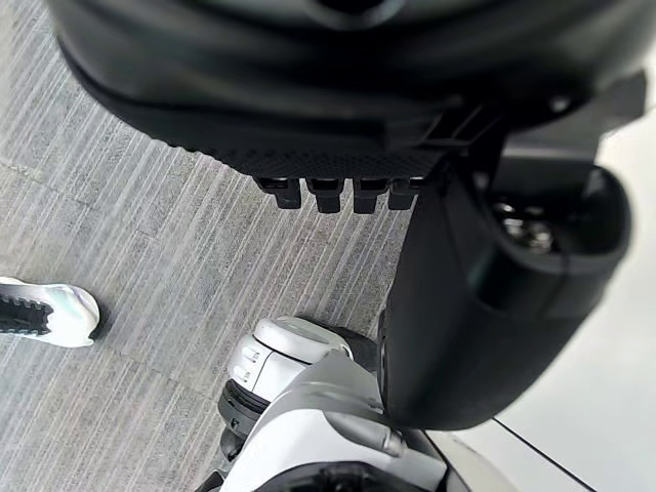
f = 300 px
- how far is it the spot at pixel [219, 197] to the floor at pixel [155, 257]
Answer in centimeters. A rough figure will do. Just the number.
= 18
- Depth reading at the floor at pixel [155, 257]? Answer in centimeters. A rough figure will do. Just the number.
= 63
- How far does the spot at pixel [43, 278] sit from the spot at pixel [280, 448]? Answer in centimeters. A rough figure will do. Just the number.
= 78
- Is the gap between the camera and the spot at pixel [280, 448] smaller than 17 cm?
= Yes
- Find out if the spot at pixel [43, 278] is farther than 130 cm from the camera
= No
